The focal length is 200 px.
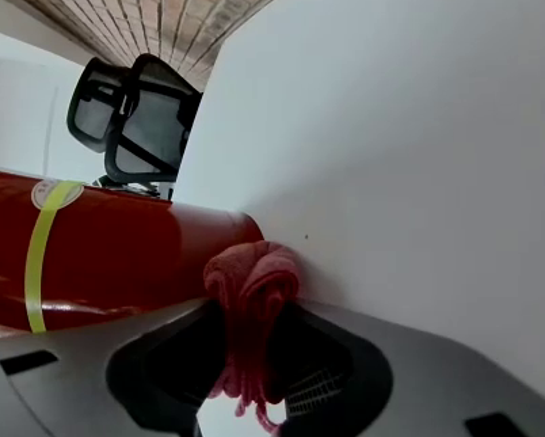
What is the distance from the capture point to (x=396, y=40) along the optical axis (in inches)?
3.36

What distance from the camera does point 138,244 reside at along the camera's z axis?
4.16 inches

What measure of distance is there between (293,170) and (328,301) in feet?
0.301

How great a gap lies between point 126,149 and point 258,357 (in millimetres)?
753

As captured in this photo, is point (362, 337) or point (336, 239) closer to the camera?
point (362, 337)

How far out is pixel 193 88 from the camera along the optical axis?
0.752 meters

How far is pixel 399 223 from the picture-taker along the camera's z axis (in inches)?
3.41

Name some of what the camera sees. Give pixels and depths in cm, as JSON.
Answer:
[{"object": "bunched red cloth", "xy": [252, 295], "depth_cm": 9.5}]

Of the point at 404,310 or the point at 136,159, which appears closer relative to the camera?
the point at 404,310

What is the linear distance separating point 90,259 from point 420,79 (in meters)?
0.194

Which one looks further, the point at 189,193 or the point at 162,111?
the point at 162,111

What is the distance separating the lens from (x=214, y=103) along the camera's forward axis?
1.196ft

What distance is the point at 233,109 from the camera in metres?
0.271

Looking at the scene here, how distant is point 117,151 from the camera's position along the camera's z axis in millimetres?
556

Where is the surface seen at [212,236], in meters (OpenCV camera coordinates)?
(-0.041, 0.013, 0.138)

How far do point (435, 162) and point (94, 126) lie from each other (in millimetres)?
831

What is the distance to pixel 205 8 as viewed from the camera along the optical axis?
0.958 ft

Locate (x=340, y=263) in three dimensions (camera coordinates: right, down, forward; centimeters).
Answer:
(3.7, 2.5, 10.9)
